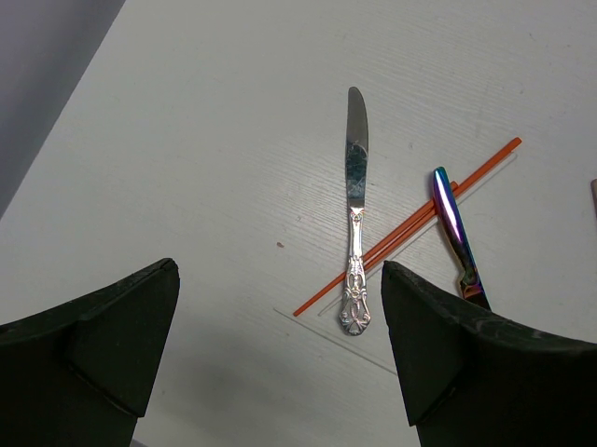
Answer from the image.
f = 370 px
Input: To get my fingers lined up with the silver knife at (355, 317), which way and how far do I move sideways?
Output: right by 0.060 meters
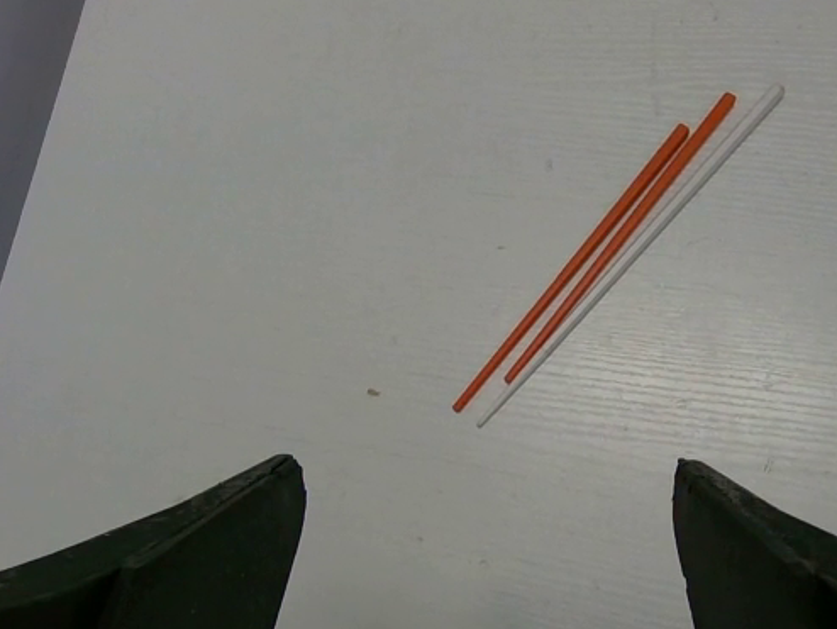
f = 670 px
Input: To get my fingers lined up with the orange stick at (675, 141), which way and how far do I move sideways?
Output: right by 0.089 meters
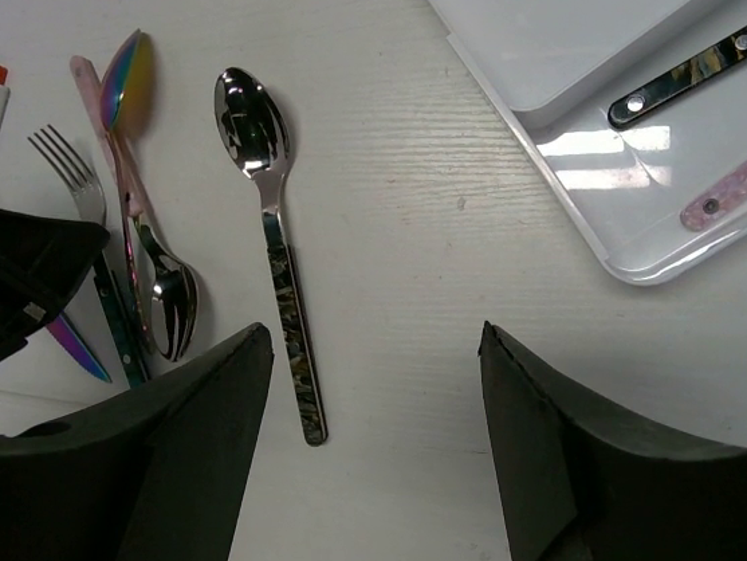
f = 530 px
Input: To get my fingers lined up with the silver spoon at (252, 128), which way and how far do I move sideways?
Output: left by 0.072 meters
